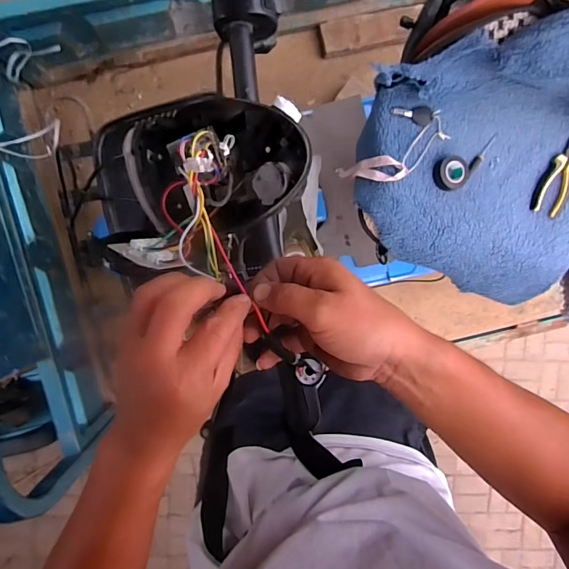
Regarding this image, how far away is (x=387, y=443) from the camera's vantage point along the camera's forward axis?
534 mm

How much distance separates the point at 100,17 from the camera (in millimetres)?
1025

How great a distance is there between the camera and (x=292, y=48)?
1242mm

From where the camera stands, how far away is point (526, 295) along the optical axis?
33.14 inches

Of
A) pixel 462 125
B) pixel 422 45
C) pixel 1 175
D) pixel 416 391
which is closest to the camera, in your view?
pixel 416 391

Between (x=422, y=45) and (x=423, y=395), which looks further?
(x=422, y=45)

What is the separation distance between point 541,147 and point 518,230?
6.32 inches

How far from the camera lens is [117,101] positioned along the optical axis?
1235 mm

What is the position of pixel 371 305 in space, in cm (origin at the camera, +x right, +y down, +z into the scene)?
(5.8, 1.4, 27.2)

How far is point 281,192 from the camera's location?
1.089ft

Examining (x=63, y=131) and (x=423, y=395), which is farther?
(x=63, y=131)

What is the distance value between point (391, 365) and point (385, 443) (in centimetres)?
29.9

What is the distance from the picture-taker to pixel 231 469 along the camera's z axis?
51.5cm

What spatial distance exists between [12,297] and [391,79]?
88.1 cm

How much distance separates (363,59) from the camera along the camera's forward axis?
1.28m

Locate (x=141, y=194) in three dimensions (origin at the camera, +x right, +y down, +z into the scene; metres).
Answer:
(-0.117, -0.074, 0.342)

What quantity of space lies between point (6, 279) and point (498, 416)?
0.98m

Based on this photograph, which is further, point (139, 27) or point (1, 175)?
point (139, 27)

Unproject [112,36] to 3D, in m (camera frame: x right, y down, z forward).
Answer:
(-0.469, -0.676, 1.146)

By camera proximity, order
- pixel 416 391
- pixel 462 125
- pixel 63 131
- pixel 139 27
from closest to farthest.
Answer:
pixel 416 391
pixel 462 125
pixel 139 27
pixel 63 131

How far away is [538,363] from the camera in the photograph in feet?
6.61

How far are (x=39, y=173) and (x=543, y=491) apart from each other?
1.34 m

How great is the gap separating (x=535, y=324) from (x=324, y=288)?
4.465 ft
